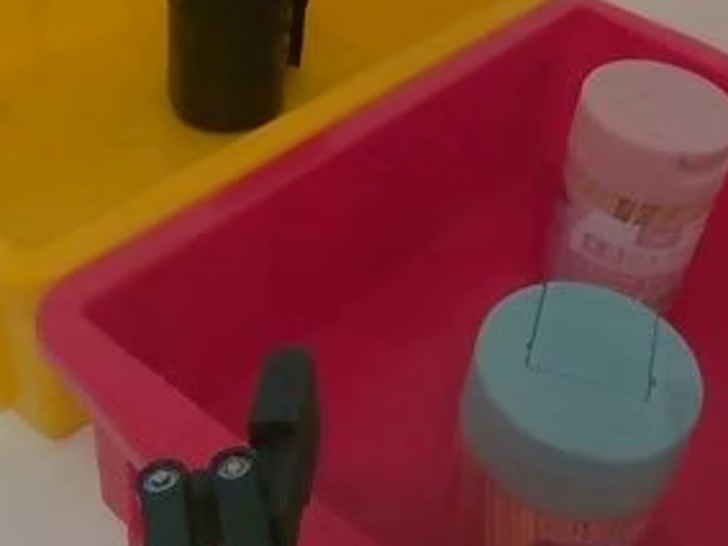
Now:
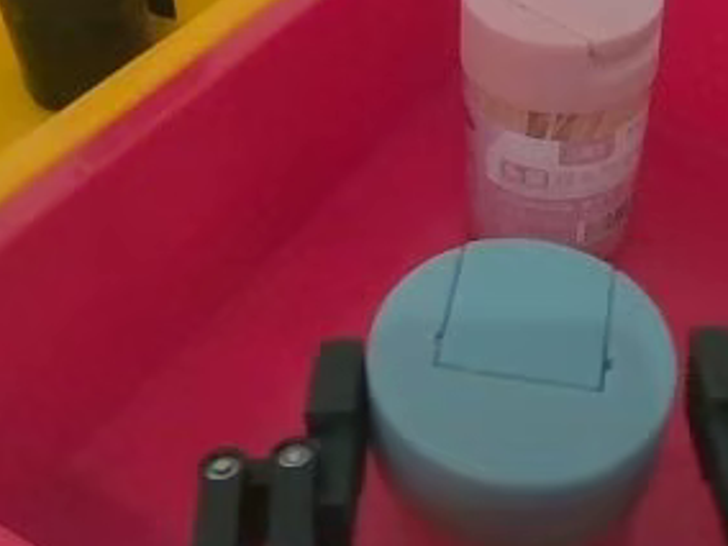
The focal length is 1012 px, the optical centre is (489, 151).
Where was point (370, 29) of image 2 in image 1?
[486, 109]
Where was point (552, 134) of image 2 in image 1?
[634, 219]
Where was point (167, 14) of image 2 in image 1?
[295, 64]
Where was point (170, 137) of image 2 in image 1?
[336, 167]
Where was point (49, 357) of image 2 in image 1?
[213, 325]
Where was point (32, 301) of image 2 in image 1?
[216, 276]
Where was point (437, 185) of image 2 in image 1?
[512, 248]
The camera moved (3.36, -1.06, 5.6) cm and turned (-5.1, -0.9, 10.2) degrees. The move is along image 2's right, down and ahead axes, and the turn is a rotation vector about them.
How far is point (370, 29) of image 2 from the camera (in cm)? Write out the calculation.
Same point in image 1: (486, 109)
Lens distortion: small
With the camera's turn undone = (486, 109) rotated by (5.1, 0.9, -10.2) degrees = (486, 18)
Parallax in x = 486 − 370 = 116 px
Pixels from centre = 486 − 489 = -3 px
Depth = (focal length × move right − pixels from centre × move ahead) ÷ parallax = (1012 × 3.36 − (-3) × 5.6) ÷ 116 = (3400.32 − (-16.8)) ÷ 116 = 3417.12 ÷ 116 = 29.5 cm
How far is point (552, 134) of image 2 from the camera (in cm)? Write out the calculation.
Same point in image 1: (634, 219)
Lens distortion: small
With the camera's turn undone = (634, 219) rotated by (5.1, 0.9, -10.2) degrees = (652, 101)
Parallax in x = 652 − 552 = 100 px
Pixels from centre = 652 − 489 = 163 px
Depth = (focal length × move right − pixels from centre × move ahead) ÷ parallax = (1012 × 3.36 − 163 × 5.6) ÷ 100 = (3400.32 − 912.8) ÷ 100 = 2487.52 ÷ 100 = 24.9 cm
